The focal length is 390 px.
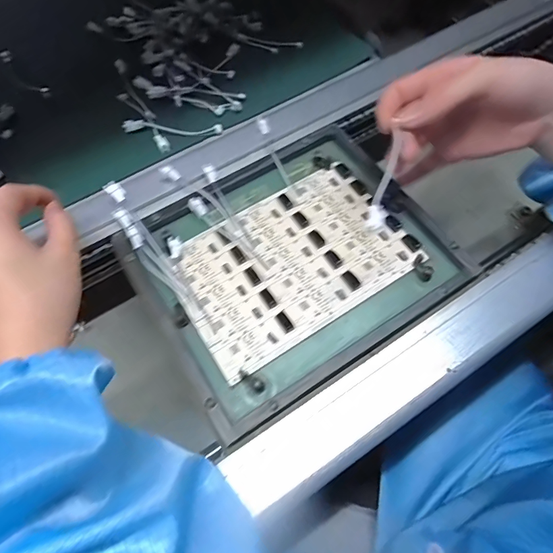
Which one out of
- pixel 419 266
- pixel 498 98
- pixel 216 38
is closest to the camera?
pixel 498 98

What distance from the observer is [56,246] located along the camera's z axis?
0.846 ft

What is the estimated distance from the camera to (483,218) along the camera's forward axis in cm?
48.6

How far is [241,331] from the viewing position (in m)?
0.311

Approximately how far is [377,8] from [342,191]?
0.451m

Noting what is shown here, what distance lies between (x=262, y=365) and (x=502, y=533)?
224 mm

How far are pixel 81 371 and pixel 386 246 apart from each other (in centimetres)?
25.0

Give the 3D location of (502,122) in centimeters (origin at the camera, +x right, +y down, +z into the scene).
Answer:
(16.6, -11.4, 29.1)

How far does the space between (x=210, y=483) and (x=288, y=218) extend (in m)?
0.217

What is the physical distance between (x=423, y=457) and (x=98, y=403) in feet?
1.362

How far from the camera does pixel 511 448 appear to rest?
1.486ft

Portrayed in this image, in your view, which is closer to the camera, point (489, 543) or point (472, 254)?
point (489, 543)

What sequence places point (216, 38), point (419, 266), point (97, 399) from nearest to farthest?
point (97, 399)
point (419, 266)
point (216, 38)

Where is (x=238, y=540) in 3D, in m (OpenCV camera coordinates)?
(-0.023, 0.158, 0.236)

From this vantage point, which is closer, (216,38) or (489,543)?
(489,543)

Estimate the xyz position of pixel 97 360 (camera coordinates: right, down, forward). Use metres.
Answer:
(-0.104, 0.049, 0.230)

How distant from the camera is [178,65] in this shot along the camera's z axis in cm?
42.4

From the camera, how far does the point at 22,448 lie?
18.6 cm

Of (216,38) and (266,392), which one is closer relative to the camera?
(266,392)

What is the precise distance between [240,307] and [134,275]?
9.4cm

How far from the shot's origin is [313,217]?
352 millimetres

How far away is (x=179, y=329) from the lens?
0.308 metres

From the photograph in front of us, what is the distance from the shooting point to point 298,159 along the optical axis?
0.379 meters
